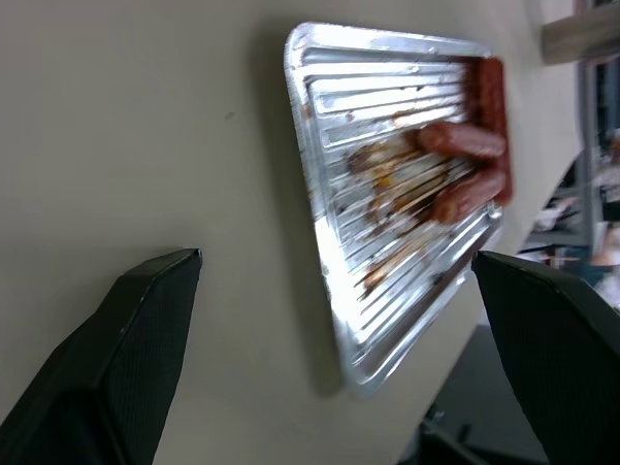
Input: Which is at a greater distance from the camera, point (46, 301) or point (594, 359)?
Output: Point (46, 301), it's more distant.
Input: Taking 11 centimetres as the threshold, is point (388, 85) beyond it from the camera? Write 1 for yes and 0 for no.
Output: 1
Input: From this vantage point, how far off is point (516, 271)? A rough figure will do.
Output: It's roughly 8 centimetres from the lens.
Input: Point (313, 184) to point (181, 159), how far? A rough figure will do.
Output: Around 4 centimetres, point to point.
Input: Check which of point (313, 184) and point (181, 159) is farther from the camera.
Output: The more distant is point (313, 184).
Input: What's the camera depth reading for point (422, 131)? A rough figure will do.
Output: That's 21 centimetres.
